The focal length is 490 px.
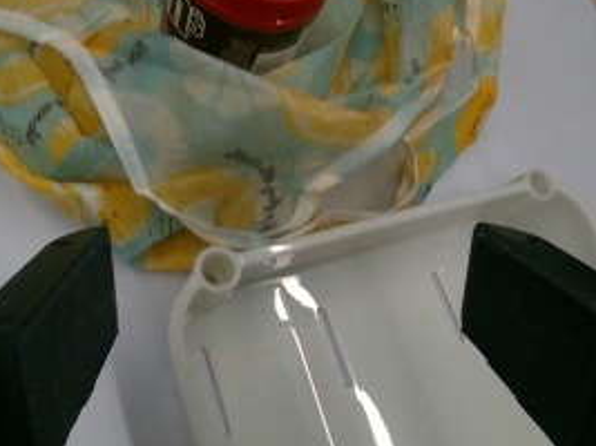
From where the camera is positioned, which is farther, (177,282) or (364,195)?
(364,195)

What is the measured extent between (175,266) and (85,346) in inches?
4.63

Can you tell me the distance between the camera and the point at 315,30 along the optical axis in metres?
0.23

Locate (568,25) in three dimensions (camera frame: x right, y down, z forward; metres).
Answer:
(0.188, -0.139, 0.358)

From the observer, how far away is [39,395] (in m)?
0.06

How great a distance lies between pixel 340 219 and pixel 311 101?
0.05m

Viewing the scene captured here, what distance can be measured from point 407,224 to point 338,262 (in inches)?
1.42

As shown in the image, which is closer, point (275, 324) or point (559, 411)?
point (559, 411)

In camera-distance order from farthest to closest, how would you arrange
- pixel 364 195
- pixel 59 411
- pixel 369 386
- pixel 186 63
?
1. pixel 364 195
2. pixel 369 386
3. pixel 186 63
4. pixel 59 411

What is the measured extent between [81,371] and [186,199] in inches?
4.09

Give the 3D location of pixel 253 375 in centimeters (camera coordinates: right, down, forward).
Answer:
(-1.8, 6.2, 19.6)

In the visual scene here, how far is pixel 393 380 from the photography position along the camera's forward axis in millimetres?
218

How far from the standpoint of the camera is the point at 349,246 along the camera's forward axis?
211 mm

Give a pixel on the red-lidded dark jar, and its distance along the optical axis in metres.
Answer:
(251, 3), 0.170 metres

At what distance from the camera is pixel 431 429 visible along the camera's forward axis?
8.56 inches

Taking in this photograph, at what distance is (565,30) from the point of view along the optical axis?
0.35 meters

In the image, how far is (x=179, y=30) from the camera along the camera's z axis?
18.8 cm

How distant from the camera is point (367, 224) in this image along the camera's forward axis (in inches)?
7.68
